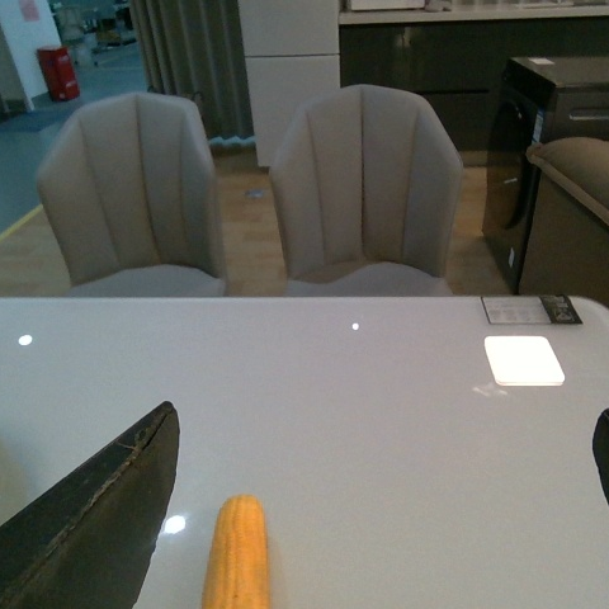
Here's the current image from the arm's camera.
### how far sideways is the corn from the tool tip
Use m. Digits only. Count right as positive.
-0.090

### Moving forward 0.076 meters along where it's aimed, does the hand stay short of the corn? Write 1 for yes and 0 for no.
1

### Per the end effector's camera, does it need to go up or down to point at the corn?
down

